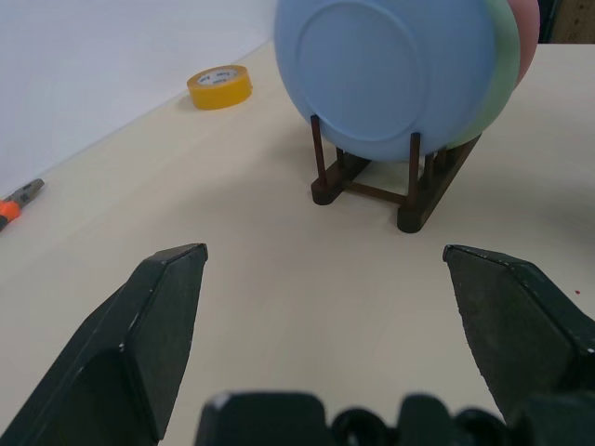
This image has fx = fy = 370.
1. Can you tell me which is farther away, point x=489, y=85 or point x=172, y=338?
Point x=489, y=85, it's more distant.
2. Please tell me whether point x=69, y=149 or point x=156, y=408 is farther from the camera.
Point x=69, y=149 is farther.
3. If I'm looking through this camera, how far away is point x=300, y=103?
Somewhere near 31.7 cm.
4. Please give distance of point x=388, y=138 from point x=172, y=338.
It's about 25.1 cm.
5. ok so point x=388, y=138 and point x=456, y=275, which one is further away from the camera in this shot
That's point x=388, y=138.
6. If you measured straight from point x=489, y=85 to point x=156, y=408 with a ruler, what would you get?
approx 27.6 cm
